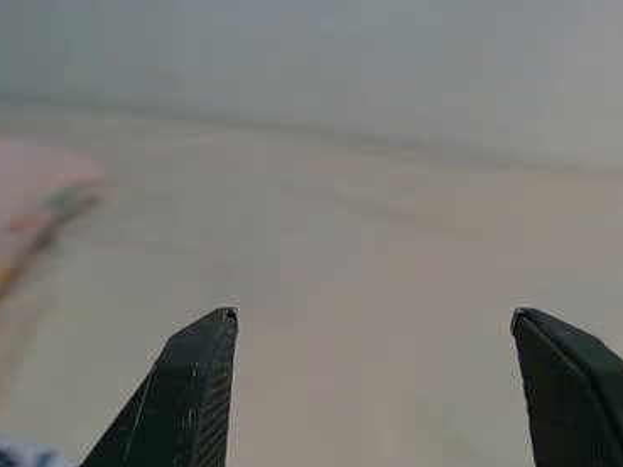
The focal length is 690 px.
Between point column 132, row 113 and point column 353, row 214, the one more in the foreground is point column 353, row 214.
The estimated depth of point column 92, row 218 from the camera is 29.5 inches.
In the depth comparison of point column 568, row 177 and point column 598, row 385, the closer one is point column 598, row 385.
Measured point to point, point column 397, row 122 and point column 353, row 214 are 7.7 inches apart.
The estimated depth of point column 581, row 221 from the camera is 32.2 inches.
